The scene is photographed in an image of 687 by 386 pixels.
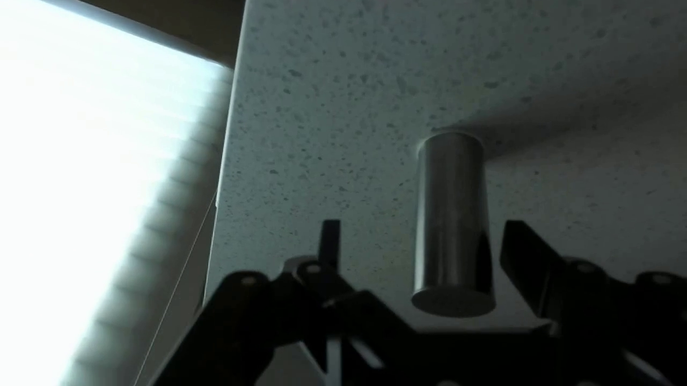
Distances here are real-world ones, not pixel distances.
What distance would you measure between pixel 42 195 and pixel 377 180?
24.52 inches

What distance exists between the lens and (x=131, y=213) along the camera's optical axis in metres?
0.65

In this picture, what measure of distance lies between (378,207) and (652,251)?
172mm

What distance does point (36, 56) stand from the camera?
28.60 inches

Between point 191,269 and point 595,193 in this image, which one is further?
point 191,269

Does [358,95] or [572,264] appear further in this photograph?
[358,95]

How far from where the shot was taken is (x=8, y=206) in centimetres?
58.9

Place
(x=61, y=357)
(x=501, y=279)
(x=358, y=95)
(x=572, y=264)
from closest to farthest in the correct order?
(x=572, y=264)
(x=358, y=95)
(x=501, y=279)
(x=61, y=357)

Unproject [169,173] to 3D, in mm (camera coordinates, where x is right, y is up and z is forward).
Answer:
(-314, 37, 702)

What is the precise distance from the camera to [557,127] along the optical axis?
17.7 cm

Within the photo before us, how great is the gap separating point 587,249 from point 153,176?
661mm

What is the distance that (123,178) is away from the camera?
2.195 ft

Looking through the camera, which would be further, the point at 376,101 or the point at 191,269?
the point at 191,269

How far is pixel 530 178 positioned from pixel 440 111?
67mm

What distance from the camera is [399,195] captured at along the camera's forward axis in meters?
0.24

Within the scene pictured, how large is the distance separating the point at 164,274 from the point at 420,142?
1.798 feet

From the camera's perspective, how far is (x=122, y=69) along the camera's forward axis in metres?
0.78

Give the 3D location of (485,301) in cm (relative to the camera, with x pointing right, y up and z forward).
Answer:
(5.2, -4.0, 14.7)

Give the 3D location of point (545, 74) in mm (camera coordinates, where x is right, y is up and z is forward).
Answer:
(79, 48, 156)

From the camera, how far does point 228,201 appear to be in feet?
0.88

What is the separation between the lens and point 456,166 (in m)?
0.18

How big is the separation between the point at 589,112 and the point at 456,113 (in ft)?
0.18

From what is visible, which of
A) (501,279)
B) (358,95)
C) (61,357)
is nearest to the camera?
(358,95)
